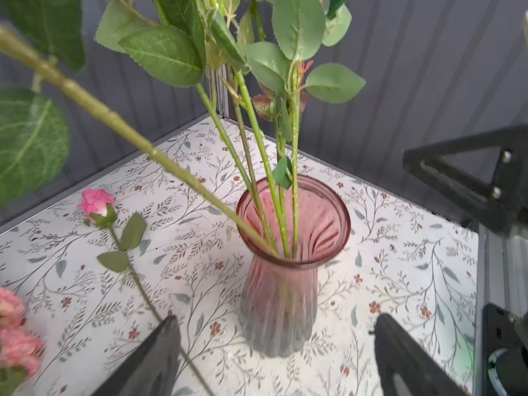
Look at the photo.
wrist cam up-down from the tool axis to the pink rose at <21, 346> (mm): 197 down
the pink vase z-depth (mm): 268
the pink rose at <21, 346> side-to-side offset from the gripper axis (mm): 287 to the left
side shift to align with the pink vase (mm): 3 to the right
